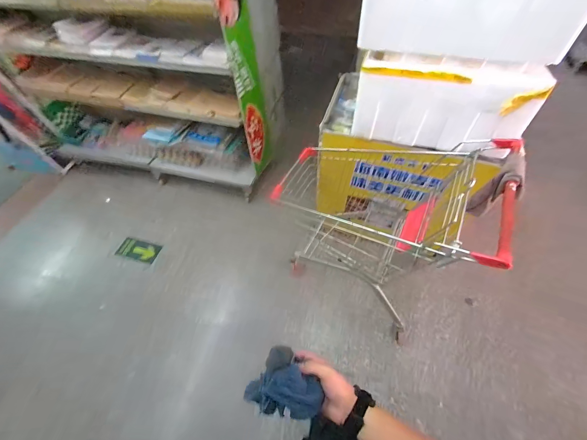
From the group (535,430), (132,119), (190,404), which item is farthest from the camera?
(132,119)

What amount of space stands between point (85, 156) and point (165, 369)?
185.3 cm

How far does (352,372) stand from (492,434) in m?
0.63

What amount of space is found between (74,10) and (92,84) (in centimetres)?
65.3

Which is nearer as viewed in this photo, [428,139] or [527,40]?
[527,40]

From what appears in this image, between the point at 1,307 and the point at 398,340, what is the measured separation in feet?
7.88

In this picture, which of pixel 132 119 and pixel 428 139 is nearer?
pixel 428 139

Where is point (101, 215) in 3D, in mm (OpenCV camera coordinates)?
(-1492, -38, 2160)

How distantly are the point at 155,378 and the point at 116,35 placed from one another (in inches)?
70.40

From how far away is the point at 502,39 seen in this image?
2.505 ft

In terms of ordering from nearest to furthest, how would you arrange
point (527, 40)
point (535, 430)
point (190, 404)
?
point (527, 40) → point (535, 430) → point (190, 404)

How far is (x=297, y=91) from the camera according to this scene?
2.11 meters

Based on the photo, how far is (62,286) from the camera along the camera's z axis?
1833mm

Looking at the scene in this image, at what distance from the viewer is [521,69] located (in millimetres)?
804

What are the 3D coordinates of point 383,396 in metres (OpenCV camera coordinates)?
(0.416, 0.809, 1.257)

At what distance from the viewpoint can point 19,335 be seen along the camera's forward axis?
1.63 metres

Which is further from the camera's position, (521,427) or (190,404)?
(190,404)

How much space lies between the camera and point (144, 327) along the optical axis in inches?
63.17

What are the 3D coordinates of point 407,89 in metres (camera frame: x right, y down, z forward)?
(0.396, -0.453, 0.933)

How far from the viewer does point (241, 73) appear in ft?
4.51

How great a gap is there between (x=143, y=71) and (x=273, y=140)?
1023 mm

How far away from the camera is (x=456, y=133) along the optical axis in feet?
3.25

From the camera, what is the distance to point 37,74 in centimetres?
194.1
